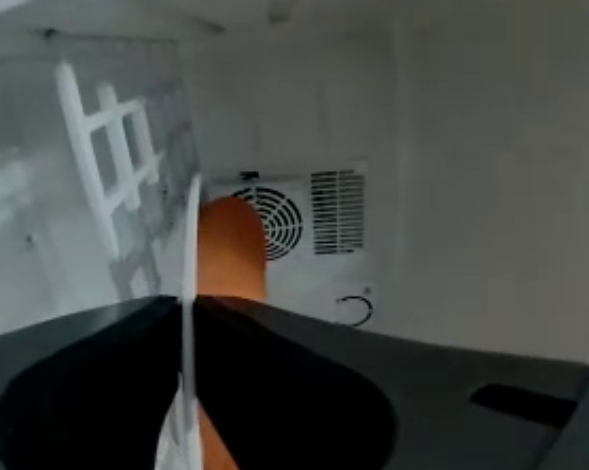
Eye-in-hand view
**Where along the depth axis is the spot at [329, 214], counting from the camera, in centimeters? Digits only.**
30.3

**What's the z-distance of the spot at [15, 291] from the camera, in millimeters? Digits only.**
242

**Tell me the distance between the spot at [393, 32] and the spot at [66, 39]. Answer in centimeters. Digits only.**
23.6

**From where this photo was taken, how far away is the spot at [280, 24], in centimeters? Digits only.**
20.8

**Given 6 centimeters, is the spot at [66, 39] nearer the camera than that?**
no

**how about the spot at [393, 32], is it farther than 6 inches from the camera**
yes

